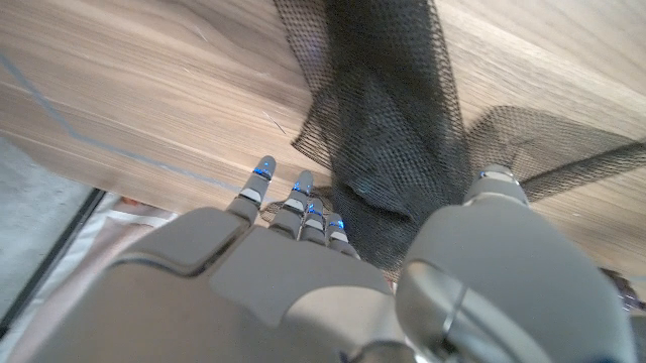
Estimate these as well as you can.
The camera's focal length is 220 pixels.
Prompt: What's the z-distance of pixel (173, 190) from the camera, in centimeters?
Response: 51.3 centimeters

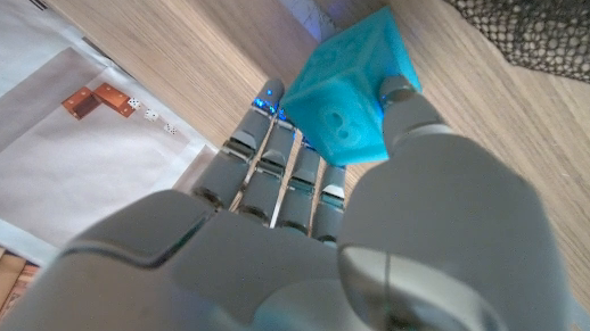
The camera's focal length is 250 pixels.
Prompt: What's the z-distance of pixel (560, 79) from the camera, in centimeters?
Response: 11.6 centimeters

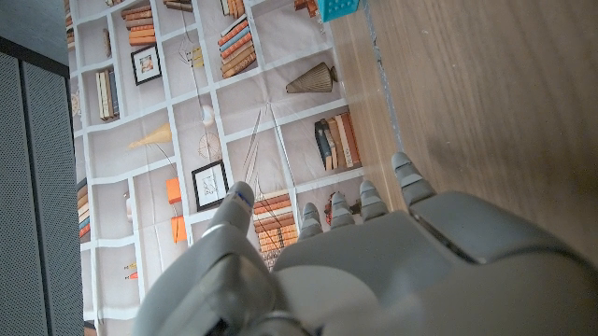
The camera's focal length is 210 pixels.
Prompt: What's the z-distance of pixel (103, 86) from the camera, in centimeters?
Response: 66.2 centimeters

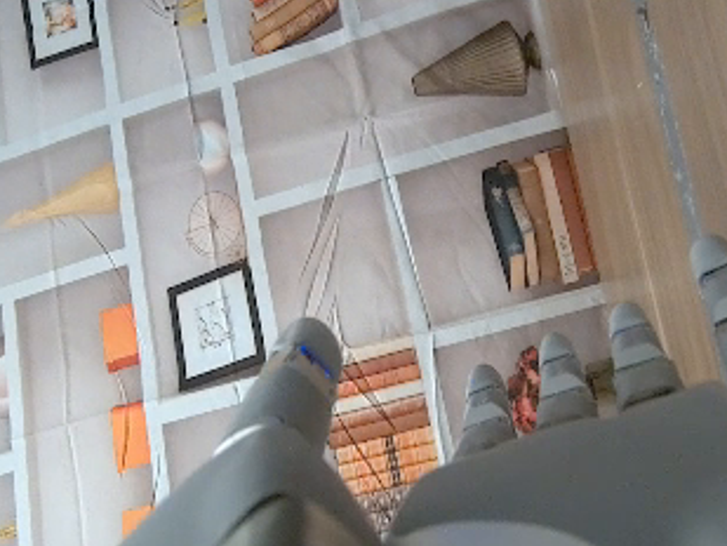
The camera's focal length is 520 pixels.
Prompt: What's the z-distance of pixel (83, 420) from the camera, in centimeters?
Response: 60.5 centimeters

